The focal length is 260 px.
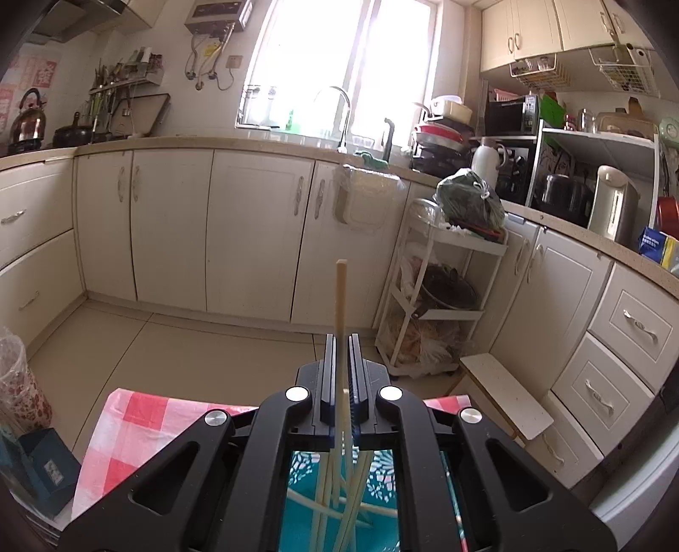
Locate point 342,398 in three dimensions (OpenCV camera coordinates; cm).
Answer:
(0.2, 5.7, 11.2)

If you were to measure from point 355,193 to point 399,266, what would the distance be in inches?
14.48

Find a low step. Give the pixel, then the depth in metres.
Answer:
(505,395), 0.594 metres

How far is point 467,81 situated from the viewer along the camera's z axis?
1.139 m

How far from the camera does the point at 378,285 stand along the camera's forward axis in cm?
107.7

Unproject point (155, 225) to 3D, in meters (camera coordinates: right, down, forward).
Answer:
(-0.713, -0.197, 0.825)

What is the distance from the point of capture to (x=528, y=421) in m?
0.490

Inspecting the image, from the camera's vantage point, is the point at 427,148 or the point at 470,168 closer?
the point at 470,168

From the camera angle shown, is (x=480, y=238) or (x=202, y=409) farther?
(x=480, y=238)

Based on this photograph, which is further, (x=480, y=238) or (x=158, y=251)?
(x=158, y=251)

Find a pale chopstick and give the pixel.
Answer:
(340, 306)

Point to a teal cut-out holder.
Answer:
[382, 480]

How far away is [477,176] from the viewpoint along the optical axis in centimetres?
75.1

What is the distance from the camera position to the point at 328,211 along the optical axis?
0.923 metres

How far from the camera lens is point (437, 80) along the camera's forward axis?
3.959 ft

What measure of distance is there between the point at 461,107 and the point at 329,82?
2.517 feet

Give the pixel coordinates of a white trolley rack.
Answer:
(458, 314)

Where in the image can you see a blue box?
(47, 471)

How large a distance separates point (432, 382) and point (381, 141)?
4.293 ft

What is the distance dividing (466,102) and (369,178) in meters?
1.115

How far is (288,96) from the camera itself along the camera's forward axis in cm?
121.5

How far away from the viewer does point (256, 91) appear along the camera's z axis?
1.164 m
